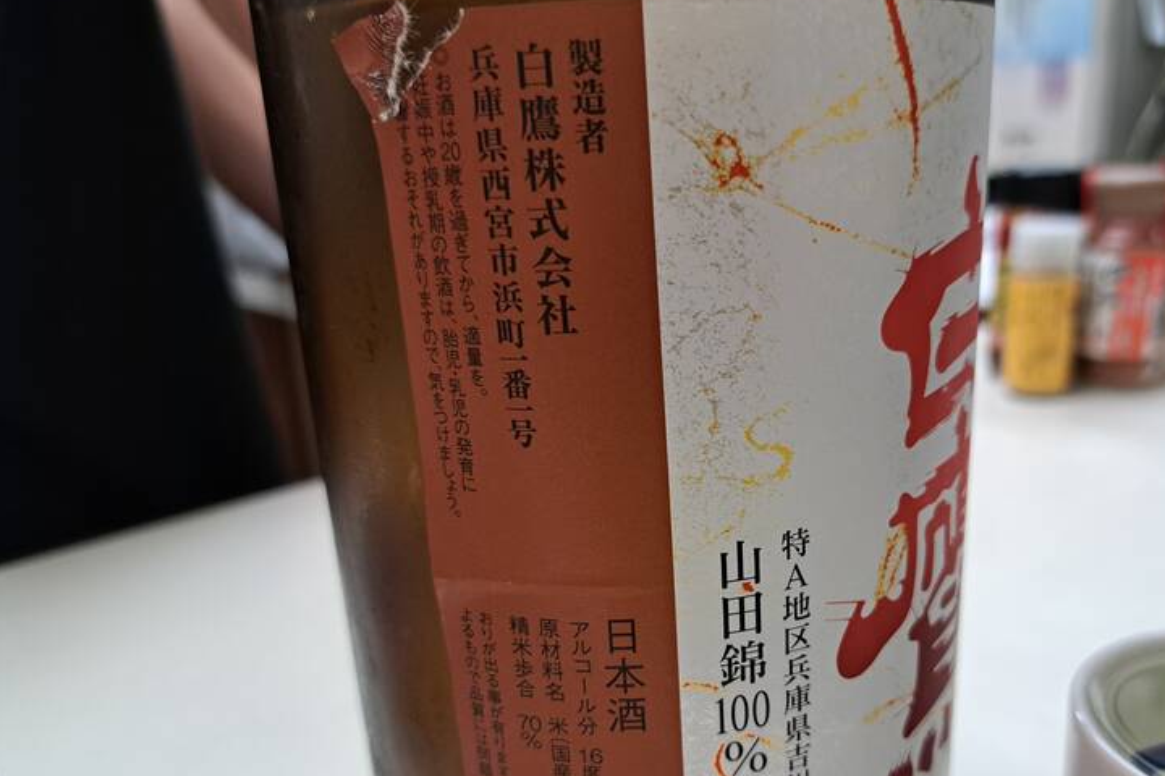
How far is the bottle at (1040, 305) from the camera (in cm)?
56.7
